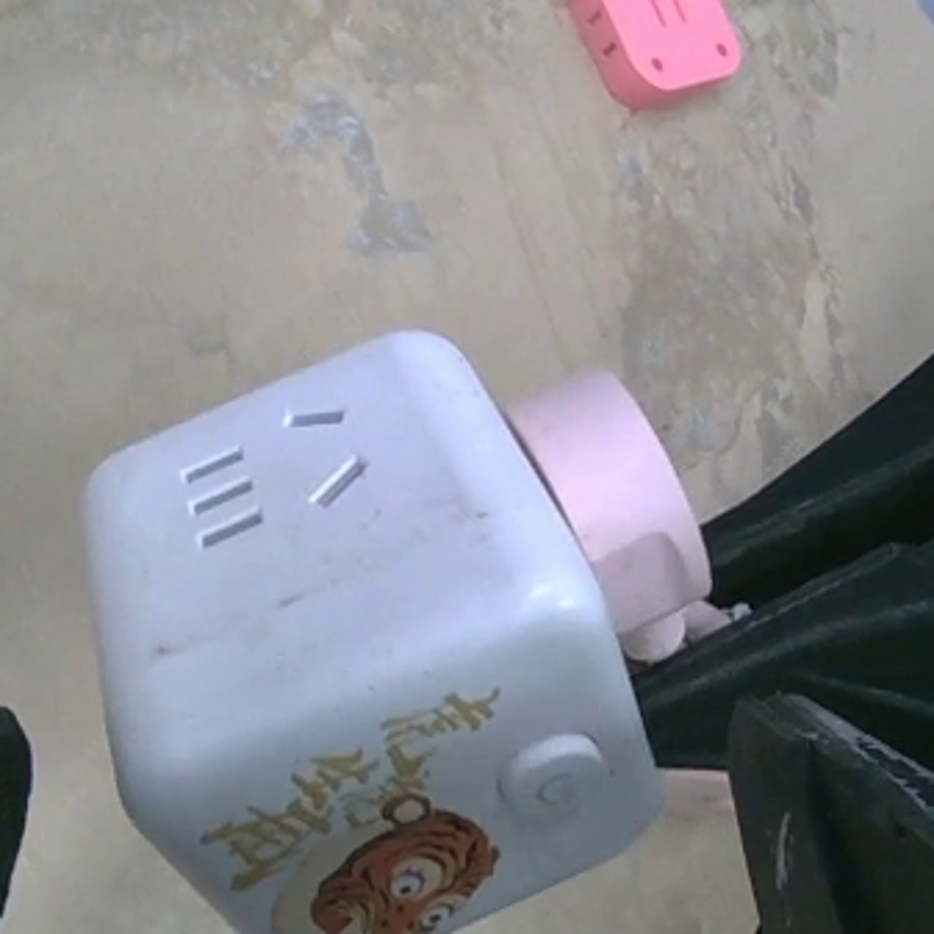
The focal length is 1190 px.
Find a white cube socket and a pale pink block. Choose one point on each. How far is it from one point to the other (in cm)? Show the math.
White cube socket: pixel (367, 680), depth ≈ 12.6 cm
Pale pink block: pixel (652, 20), depth ≈ 44.2 cm
Gap across the image ≈ 21.9 cm
Depth gap = 44.2 - 12.6 = 31.6 cm
Total distance = √(gap across the image² + depth gap²) = √(21.9² + 31.6²) = 38.4 cm
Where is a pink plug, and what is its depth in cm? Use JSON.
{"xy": [586, 430], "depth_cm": 15.9}
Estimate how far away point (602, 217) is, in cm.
42.6
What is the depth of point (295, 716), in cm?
12.6
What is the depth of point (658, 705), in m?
0.187
